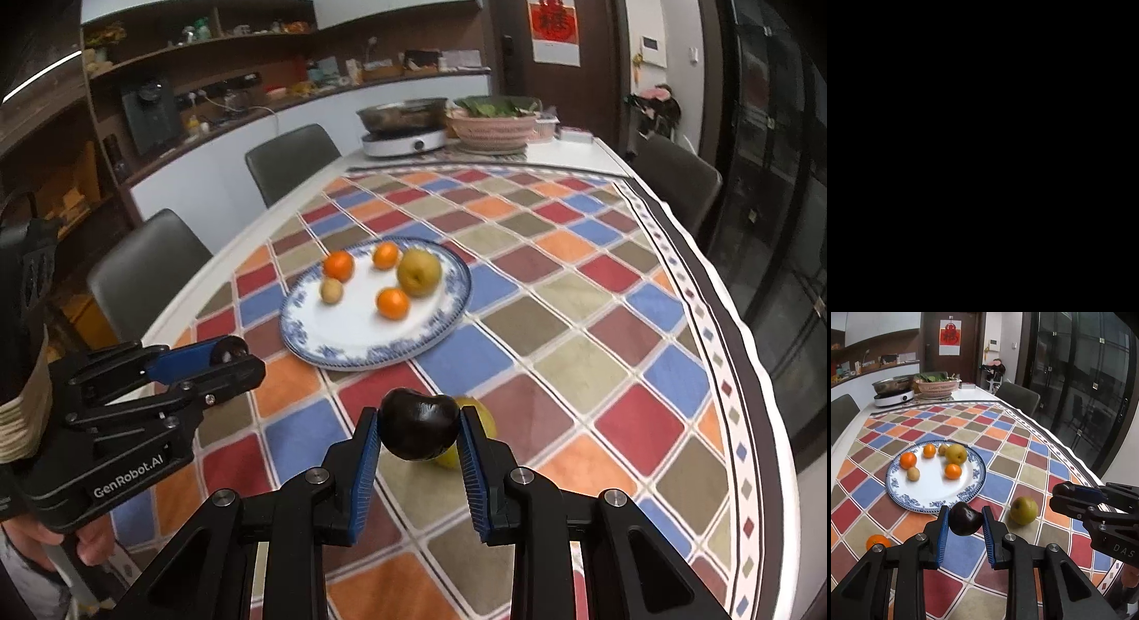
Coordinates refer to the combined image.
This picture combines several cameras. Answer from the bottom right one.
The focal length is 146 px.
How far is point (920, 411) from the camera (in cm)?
58.7
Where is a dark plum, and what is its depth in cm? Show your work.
Pixel: (965, 521)
Edge pixels: (949, 511), (978, 530)
Size in the image = sqrt((978 - 949)^2 + (530 - 511)^2) = 35 px
Actual size: about 2.8 cm
Depth = focal length * actual size / size in the image = 146 * 2.8 / 35 = 11.7 cm
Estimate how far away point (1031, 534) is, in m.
0.220
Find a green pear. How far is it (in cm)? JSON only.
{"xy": [1024, 510], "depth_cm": 20.9}
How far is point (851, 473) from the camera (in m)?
0.298
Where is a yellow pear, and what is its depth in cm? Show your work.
Pixel: (955, 454)
Edge pixels: (945, 452), (967, 456)
Size in the image = sqrt((967 - 945)^2 + (456 - 452)^2) = 22 px
Actual size: about 4.8 cm
Depth = focal length * actual size / size in the image = 146 * 4.8 / 22 = 31.9 cm
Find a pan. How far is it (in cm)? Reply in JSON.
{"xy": [893, 385], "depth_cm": 58.6}
